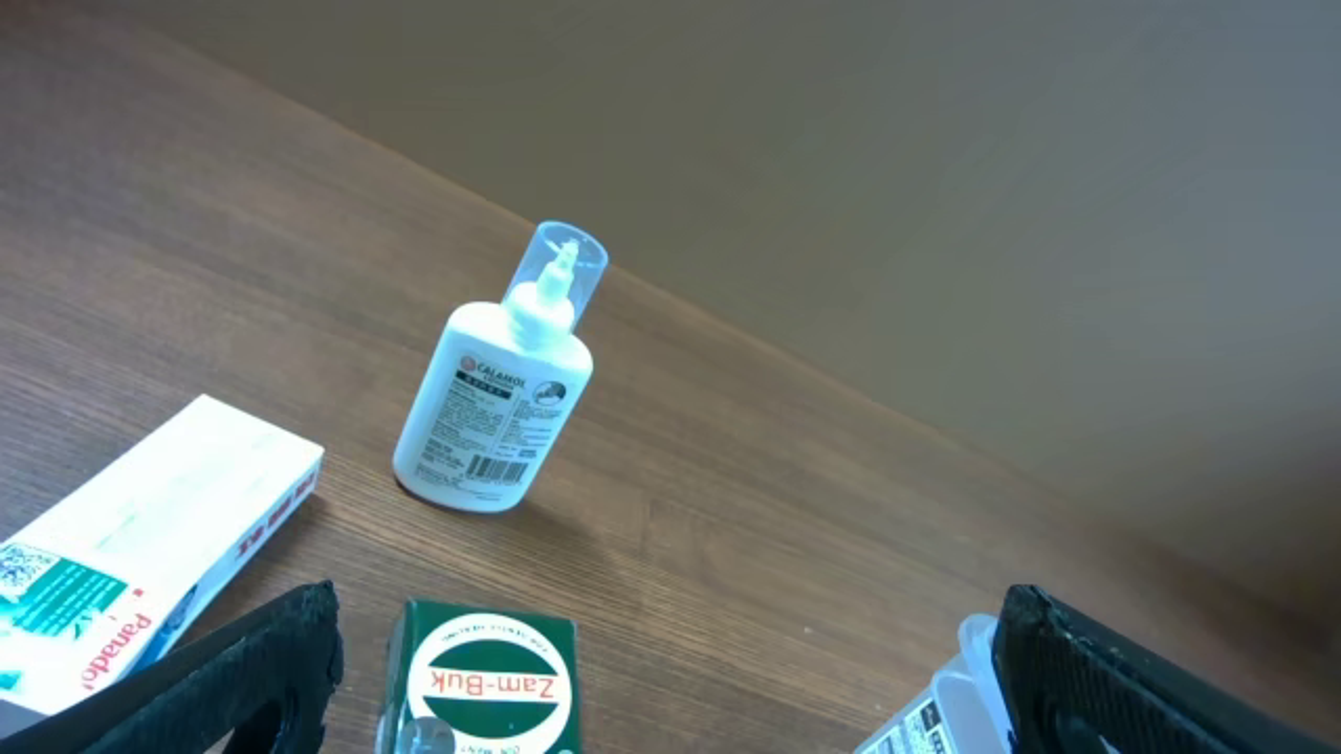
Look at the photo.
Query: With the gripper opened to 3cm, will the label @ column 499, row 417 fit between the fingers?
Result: No
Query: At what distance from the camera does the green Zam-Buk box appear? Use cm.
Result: 23.5cm
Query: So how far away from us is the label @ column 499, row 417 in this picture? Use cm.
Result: 28.4cm
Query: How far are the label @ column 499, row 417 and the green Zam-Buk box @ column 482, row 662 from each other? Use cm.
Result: 9.6cm
